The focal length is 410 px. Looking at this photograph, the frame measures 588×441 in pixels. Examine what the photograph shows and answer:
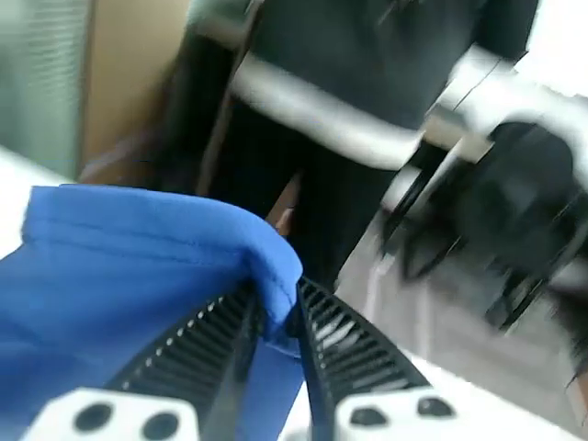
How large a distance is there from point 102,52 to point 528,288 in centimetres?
176.7

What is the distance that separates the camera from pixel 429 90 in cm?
75.1

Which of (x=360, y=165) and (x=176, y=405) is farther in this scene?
(x=360, y=165)

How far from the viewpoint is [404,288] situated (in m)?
1.716

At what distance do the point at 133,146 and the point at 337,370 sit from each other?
1.519m

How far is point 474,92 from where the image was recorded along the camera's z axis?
1.796m

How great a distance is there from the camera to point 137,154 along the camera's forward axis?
150.1 centimetres

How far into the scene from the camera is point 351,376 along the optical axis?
0.291 feet

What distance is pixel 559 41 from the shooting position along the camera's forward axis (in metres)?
1.635

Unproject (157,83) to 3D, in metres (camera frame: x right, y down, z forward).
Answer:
(-0.490, -0.460, 1.388)

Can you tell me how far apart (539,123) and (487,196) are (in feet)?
1.173

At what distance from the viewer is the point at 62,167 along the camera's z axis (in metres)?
1.202

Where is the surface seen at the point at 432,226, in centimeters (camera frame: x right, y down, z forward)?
(60.6, 2.7, 196.2)

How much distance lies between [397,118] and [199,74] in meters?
1.054

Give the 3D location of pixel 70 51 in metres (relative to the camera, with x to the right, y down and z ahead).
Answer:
(-0.569, -0.411, 1.010)

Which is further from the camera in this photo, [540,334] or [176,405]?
[540,334]

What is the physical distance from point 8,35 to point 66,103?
221mm

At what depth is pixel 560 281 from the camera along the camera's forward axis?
201.2cm

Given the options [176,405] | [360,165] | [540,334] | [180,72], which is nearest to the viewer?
[176,405]

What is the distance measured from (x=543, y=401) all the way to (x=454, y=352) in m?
0.369

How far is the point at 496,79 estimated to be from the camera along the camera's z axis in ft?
5.749

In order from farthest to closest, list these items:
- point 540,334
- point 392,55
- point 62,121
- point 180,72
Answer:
point 540,334, point 180,72, point 62,121, point 392,55

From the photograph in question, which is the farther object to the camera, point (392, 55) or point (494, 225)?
point (494, 225)
